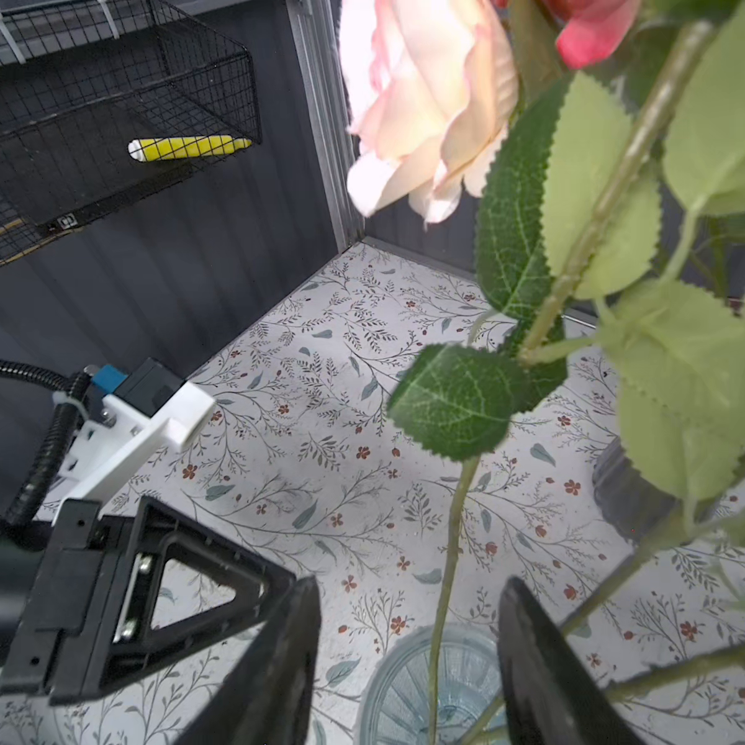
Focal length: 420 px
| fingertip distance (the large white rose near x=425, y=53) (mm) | 130 |
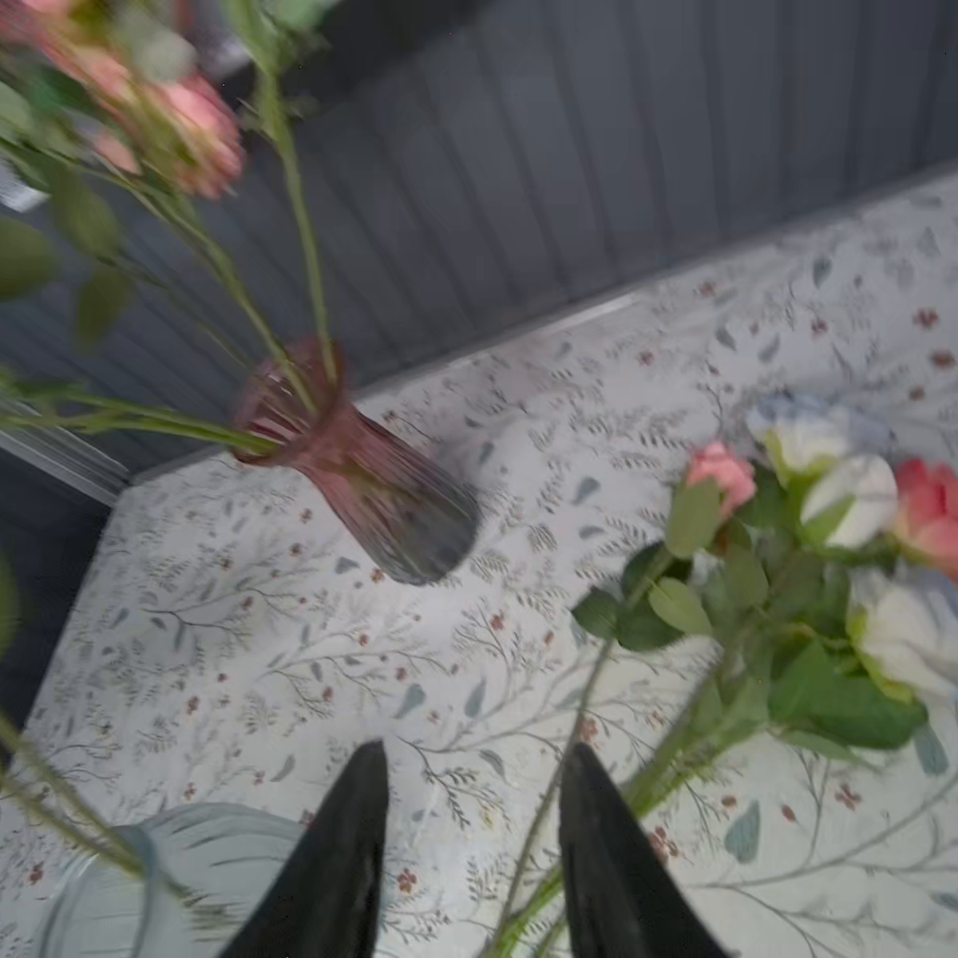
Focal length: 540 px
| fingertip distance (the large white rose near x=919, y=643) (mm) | 300 |
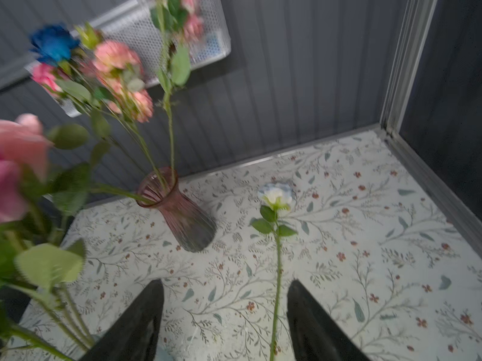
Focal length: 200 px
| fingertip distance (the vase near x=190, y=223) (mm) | 386 |
